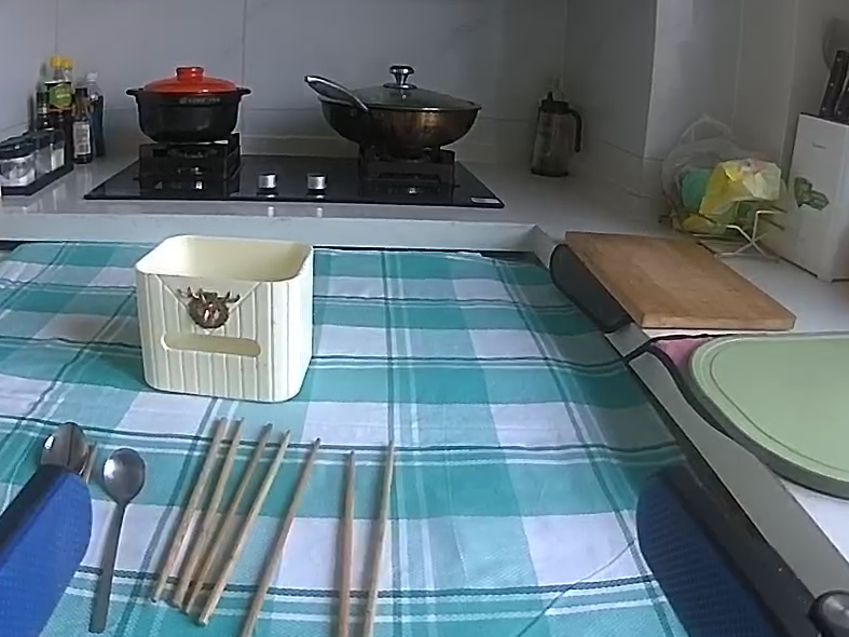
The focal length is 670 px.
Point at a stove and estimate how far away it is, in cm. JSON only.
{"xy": [214, 171], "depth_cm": 128.2}
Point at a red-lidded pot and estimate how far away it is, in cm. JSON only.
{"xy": [190, 107], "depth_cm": 123.5}
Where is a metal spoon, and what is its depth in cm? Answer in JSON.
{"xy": [124, 468], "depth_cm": 49.3}
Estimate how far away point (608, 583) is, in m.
0.409
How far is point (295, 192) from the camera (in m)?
1.186
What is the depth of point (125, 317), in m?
0.803
